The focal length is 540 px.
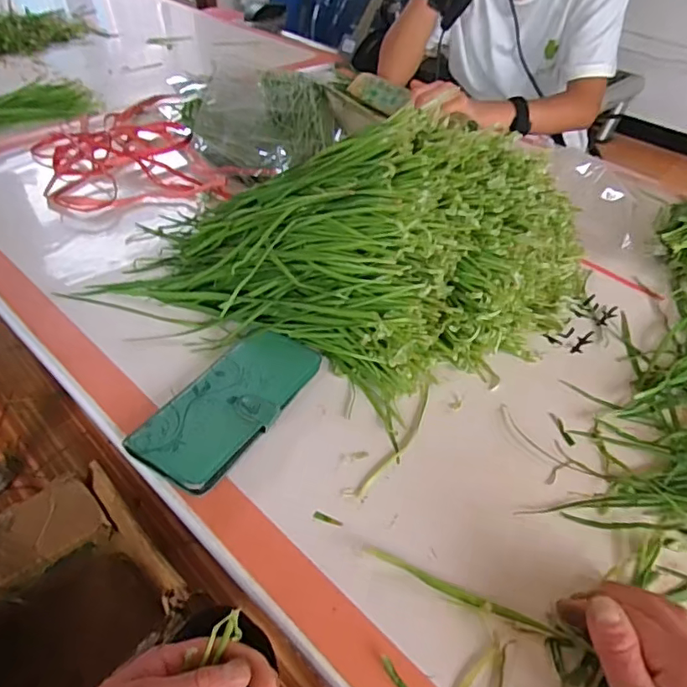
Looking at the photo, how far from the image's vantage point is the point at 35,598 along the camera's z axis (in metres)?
0.943

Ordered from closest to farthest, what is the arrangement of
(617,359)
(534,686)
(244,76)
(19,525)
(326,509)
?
(534,686)
(326,509)
(617,359)
(19,525)
(244,76)

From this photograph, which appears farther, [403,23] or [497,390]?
[403,23]

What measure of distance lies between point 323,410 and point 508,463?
153 millimetres

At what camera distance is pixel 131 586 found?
40.39 inches

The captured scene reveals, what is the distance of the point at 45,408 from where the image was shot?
4.275 feet

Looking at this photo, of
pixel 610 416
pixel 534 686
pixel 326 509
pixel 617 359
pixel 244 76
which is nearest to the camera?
pixel 534 686

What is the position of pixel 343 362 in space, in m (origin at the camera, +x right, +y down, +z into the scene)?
(0.000, 0.017, 0.486)

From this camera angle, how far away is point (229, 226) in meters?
0.541

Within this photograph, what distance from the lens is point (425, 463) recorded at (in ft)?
1.366

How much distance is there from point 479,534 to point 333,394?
0.163 meters

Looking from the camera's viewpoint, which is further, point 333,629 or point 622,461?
point 622,461

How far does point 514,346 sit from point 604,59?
2.273 feet

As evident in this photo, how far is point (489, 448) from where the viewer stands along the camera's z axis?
0.427m

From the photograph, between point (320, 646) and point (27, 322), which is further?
point (27, 322)

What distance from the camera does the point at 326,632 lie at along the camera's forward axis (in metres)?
0.329

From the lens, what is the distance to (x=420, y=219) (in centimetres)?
44.1

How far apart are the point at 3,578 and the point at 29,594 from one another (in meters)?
0.129

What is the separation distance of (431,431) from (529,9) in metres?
0.888

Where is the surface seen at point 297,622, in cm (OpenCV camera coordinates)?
(-2.9, 17.3, 33.2)

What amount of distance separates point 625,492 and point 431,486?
14.3 centimetres

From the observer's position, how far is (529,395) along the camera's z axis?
46.7cm

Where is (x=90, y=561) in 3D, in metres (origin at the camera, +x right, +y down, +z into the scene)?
(-0.462, 0.399, 0.982)
